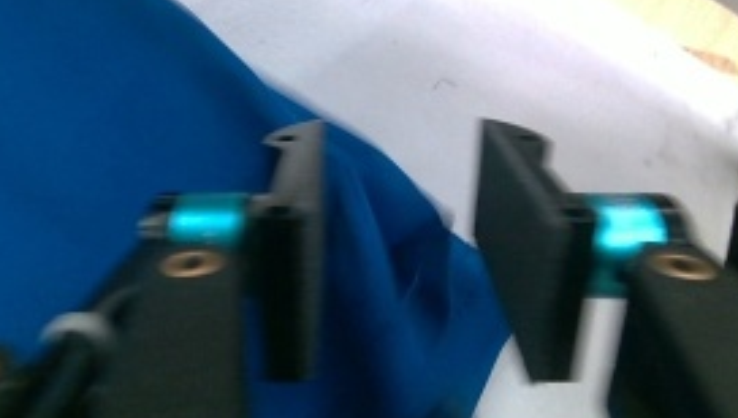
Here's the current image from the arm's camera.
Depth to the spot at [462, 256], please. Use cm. Approx. 14.7 cm
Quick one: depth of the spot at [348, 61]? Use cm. Approx. 18.2 cm
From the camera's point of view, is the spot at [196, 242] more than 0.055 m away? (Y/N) Y
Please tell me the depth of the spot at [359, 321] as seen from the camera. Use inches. Approx. 4.8 in
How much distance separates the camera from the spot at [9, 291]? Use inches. Approx. 4.2 in
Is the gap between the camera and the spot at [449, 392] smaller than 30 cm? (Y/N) Y
